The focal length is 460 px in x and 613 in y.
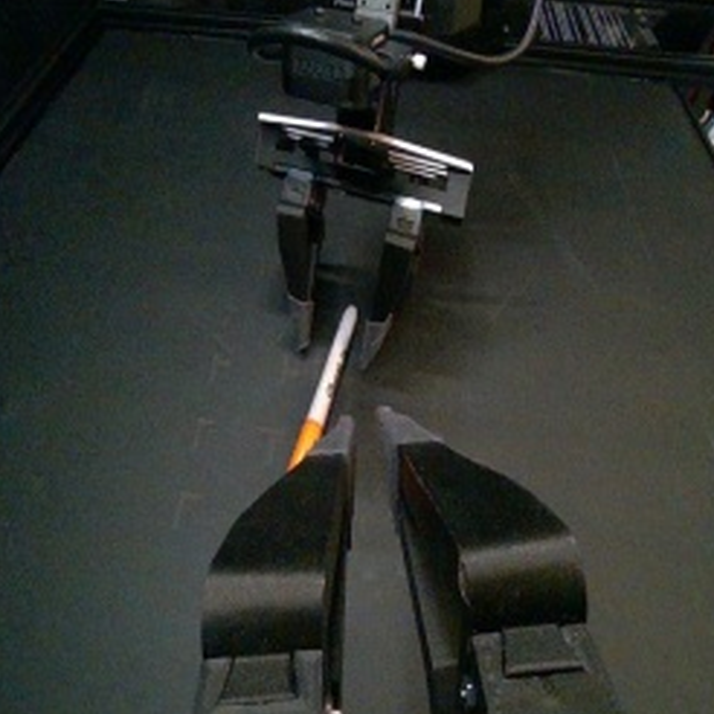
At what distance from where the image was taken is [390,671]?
241mm

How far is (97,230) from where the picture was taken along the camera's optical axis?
396mm

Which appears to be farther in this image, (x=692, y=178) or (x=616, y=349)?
(x=692, y=178)

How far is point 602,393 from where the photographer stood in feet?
1.09

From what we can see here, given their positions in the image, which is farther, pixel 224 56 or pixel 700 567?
pixel 224 56

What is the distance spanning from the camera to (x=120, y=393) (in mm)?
317

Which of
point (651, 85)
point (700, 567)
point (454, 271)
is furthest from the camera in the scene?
point (651, 85)

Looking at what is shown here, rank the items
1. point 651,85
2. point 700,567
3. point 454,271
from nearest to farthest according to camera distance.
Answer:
1. point 700,567
2. point 454,271
3. point 651,85

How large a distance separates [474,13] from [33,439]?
23.00 inches

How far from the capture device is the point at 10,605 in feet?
0.82

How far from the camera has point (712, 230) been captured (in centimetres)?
42.2

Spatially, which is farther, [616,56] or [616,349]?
[616,56]

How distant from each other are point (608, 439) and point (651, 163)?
0.28 metres

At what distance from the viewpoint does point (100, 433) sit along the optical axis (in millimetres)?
301

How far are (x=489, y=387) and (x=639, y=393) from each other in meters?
0.11

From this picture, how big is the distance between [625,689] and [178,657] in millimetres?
240

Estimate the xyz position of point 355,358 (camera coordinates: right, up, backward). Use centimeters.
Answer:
(-0.1, -0.1, -34.0)

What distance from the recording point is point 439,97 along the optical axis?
0.52 metres

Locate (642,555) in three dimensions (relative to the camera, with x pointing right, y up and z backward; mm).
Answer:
(176, -92, -276)

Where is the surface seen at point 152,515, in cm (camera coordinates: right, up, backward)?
(-12.6, -7.3, -27.6)

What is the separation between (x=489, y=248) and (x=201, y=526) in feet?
0.95

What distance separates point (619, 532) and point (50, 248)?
0.46 meters

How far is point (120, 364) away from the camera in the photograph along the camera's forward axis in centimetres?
32.8
